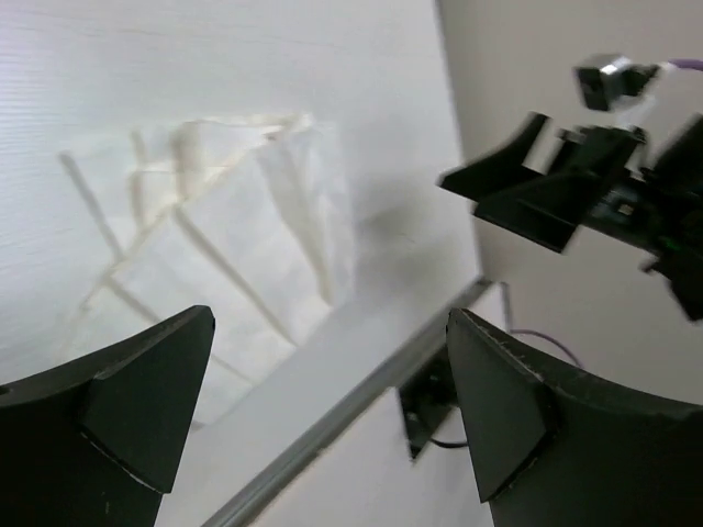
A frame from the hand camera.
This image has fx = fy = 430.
Operator: how far away is the spot at (220,236) from the camera in this shot
Robot: 32.1cm
Operator: Is the spot at (264,78) in excess of 19cm from the lens? Write 1 for yes and 0 for no.
Robot: 1
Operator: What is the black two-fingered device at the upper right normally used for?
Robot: Gripping and picking up objects
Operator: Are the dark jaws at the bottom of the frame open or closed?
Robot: They're open, with a wide gap between them.
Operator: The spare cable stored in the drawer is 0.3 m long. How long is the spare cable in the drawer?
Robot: The spare cable is 0.3 m long.
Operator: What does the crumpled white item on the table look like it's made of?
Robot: Thin fabric, like cloth
